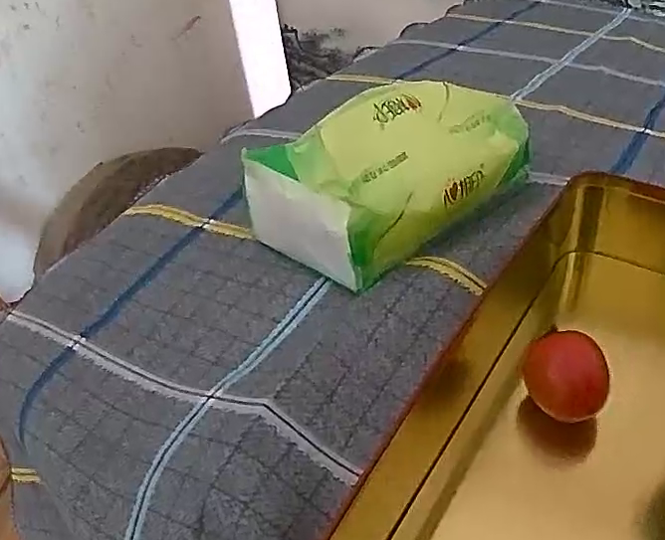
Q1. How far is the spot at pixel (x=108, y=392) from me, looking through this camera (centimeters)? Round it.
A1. 27 centimeters

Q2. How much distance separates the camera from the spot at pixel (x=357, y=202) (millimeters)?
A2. 272 millimeters

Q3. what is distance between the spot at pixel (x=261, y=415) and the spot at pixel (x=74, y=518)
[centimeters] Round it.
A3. 10 centimeters

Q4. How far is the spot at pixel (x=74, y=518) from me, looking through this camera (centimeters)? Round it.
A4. 23 centimeters

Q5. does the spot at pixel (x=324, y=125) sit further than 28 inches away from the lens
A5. No

